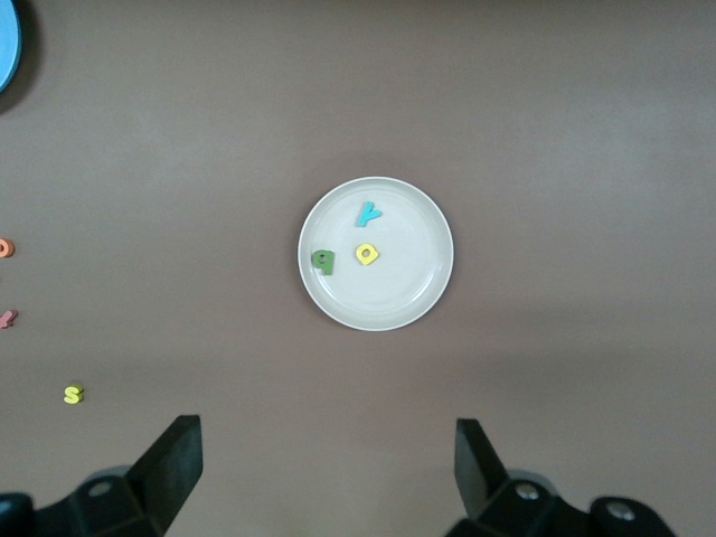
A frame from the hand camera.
Measured in 3D, the distance from the beige plate at <405, 286> to the spot at <167, 373> is 0.350 m.
Measured from the camera, the beige plate at <405, 286> is 0.577 m away.
The picture puts the spot at <167, 373> at a depth of 0.598 m.
The camera sees the spot at <73, 384> at a depth of 0.600 m.
Judging by eye, the spot at <267, 251> is 0.576 m from the camera.
The distance from the camera to the spot at <328, 469> is 0.618 m.
